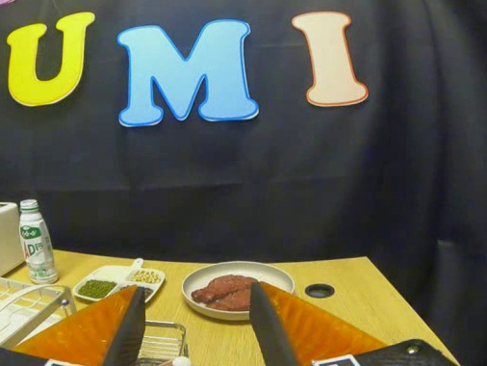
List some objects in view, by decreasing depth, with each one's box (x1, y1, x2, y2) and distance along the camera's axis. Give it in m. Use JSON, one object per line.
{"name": "yellow letter U", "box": [7, 12, 95, 107], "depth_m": 0.796}
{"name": "blue letter M", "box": [117, 19, 259, 127], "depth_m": 0.745}
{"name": "pink letter I", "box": [292, 12, 369, 107], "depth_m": 0.716}
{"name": "white divided dish", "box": [72, 258, 166, 303], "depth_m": 0.595}
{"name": "white round plate", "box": [182, 261, 295, 322], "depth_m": 0.574}
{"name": "white green bottle", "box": [19, 199, 59, 284], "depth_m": 0.543}
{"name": "reddish brown meat", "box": [192, 274, 256, 304], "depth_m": 0.534}
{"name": "reddish brown meat", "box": [207, 287, 251, 311], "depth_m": 0.479}

